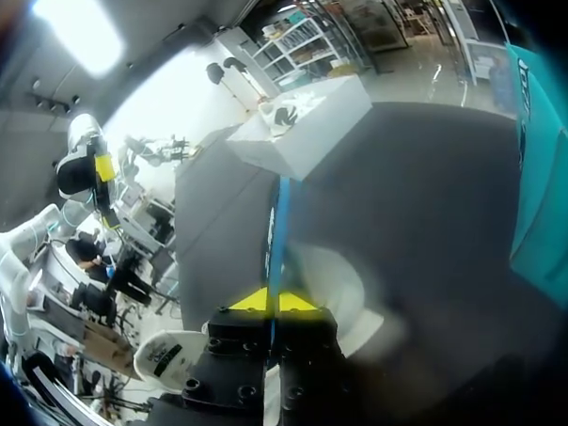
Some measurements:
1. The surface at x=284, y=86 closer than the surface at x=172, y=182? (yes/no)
Yes.
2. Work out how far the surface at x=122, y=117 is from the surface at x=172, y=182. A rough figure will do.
2.0 metres.
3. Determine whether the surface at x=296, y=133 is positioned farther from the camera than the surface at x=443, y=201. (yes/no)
Yes.
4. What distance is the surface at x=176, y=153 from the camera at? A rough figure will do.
1.5 metres.
